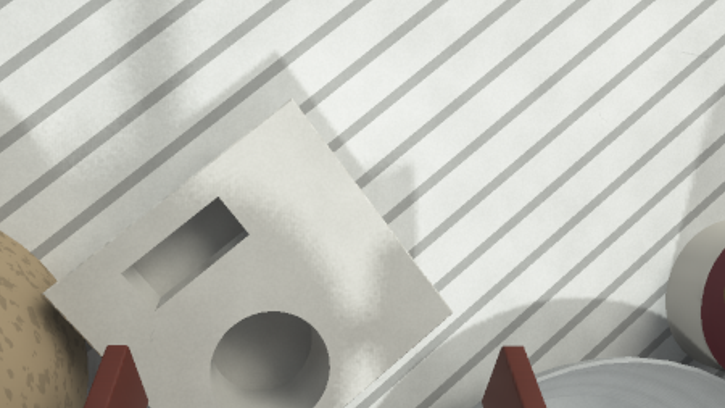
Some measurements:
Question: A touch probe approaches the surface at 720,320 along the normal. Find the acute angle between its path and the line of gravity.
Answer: 90 degrees

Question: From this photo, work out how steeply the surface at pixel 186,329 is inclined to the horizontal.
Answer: 0 degrees

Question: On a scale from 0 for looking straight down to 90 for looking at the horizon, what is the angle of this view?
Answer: 17 degrees

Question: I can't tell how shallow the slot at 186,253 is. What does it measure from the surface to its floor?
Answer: 16mm

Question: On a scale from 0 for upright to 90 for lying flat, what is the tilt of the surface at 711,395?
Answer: 37 degrees

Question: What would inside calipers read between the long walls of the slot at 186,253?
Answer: 13mm

